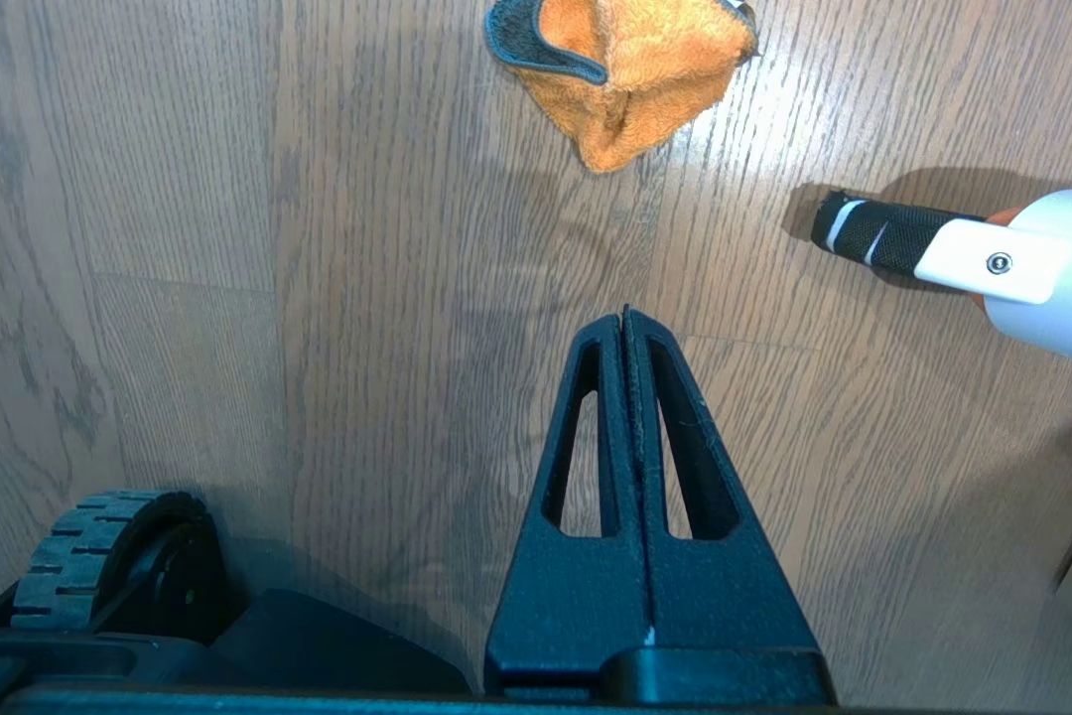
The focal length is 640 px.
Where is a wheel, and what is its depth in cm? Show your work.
Pixel: (93, 552)
Edges: (68, 512), (123, 586)
Size in pixels = sqrt((123 - 68)^2 + (586 - 512)^2) = 92 px
Physical size ≈ 6.2 cm
Depth = focal length * physical size / size in pixels = 640 * 6.2 / 92 = 43.1 cm
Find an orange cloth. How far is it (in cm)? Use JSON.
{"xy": [622, 63], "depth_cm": 32.1}
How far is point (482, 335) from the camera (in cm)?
44.4
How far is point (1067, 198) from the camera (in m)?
0.295
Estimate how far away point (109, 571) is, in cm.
39.7
